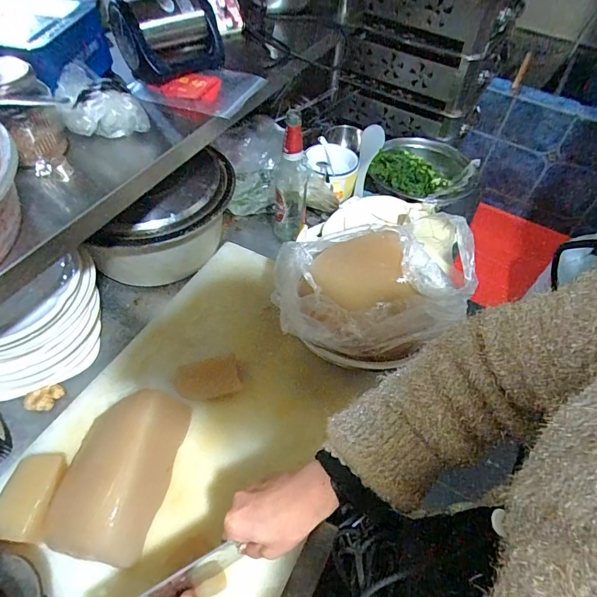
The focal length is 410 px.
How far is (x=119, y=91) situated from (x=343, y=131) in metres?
0.602

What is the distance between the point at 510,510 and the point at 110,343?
627mm

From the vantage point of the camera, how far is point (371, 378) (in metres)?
0.607

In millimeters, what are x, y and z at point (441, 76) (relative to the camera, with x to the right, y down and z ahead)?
(323, -500, 918)

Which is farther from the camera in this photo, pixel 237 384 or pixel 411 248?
pixel 411 248

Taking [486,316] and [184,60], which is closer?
[486,316]

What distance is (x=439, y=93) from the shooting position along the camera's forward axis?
0.942 meters

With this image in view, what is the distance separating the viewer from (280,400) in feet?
2.002

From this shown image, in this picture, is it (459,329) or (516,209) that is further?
(516,209)

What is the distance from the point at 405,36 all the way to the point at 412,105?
0.148 meters

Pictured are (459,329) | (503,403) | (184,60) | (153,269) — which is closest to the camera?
(503,403)

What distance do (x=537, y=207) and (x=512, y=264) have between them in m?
0.444

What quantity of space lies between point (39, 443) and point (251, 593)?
1.174 feet

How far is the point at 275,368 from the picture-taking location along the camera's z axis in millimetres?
650

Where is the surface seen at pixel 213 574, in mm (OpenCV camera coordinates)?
(-99, 322, 476)

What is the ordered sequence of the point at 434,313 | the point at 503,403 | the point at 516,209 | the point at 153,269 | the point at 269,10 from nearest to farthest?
the point at 503,403 → the point at 434,313 → the point at 153,269 → the point at 269,10 → the point at 516,209

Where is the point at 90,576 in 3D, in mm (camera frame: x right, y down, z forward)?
(-250, 334, 490)

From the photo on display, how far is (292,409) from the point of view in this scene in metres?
0.605

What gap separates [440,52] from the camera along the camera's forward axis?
879 millimetres

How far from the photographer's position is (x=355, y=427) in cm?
38.5

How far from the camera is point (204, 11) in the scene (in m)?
0.626

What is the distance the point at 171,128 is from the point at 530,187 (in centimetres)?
215.3

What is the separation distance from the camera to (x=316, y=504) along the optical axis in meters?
0.377
